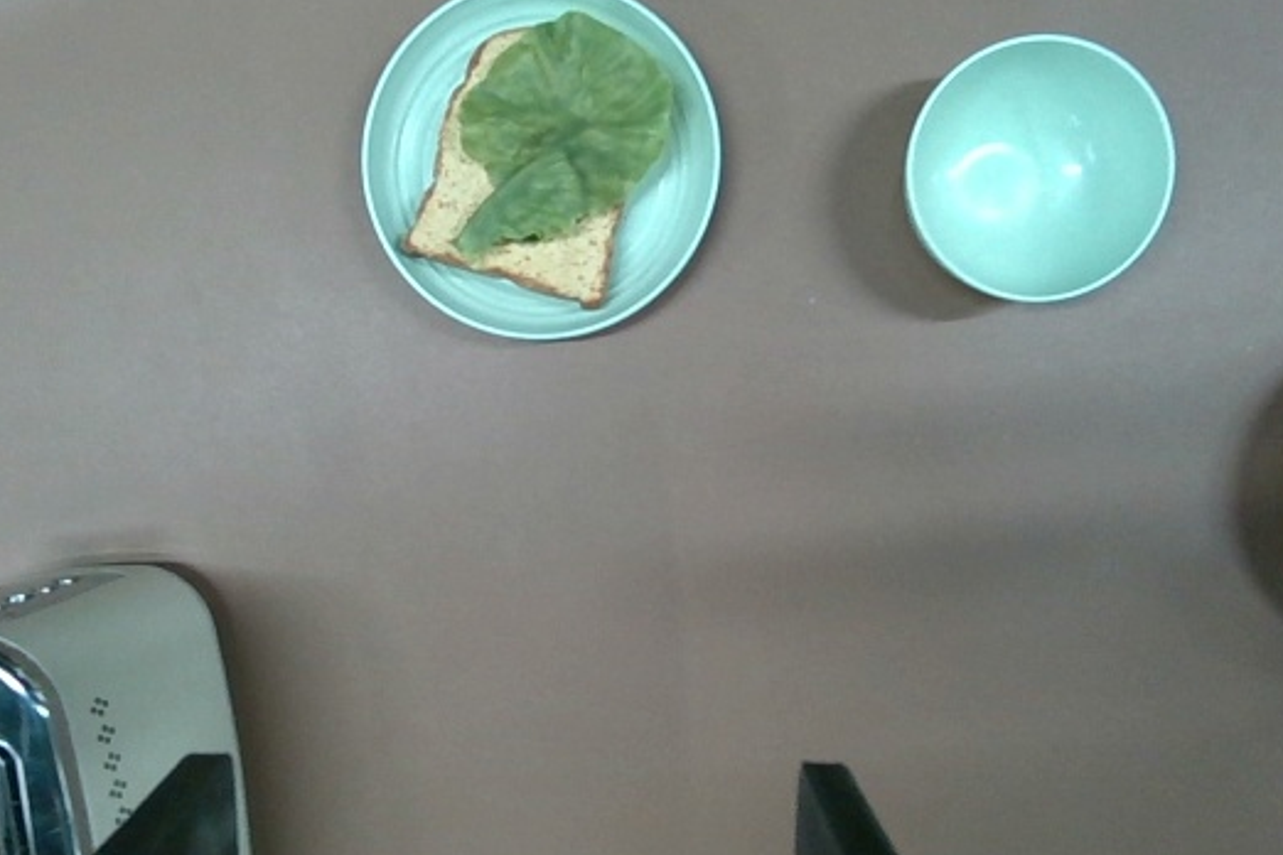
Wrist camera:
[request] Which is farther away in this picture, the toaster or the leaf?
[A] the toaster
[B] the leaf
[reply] B
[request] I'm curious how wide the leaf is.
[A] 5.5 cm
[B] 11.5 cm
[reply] B
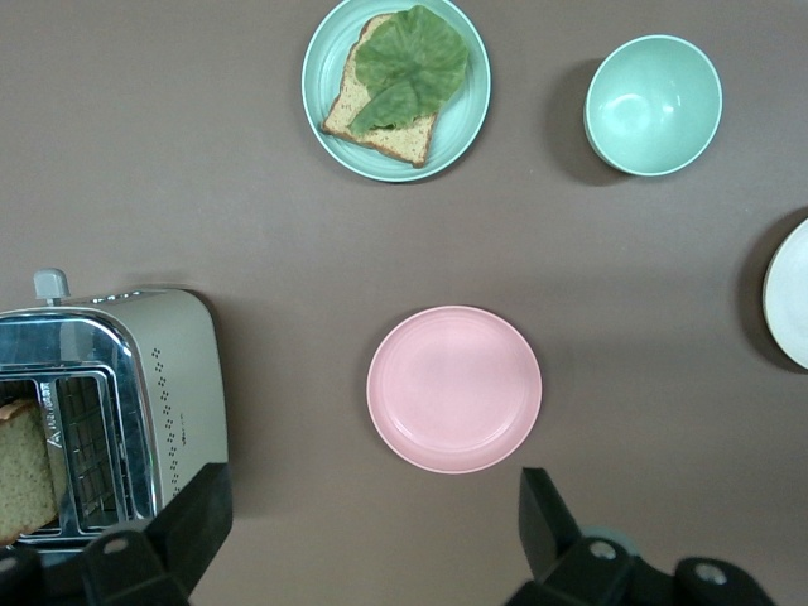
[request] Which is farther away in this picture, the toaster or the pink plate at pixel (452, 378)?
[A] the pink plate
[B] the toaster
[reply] A
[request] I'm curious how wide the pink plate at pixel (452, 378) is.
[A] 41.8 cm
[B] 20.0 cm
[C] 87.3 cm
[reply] B
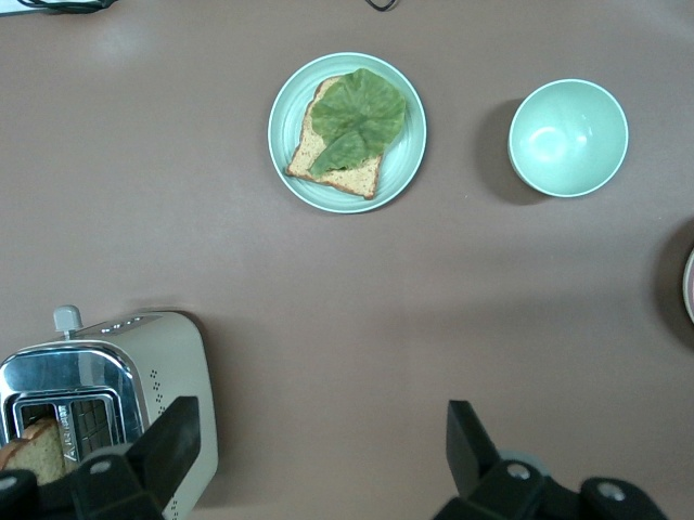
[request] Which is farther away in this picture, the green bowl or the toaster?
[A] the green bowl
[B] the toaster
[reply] A
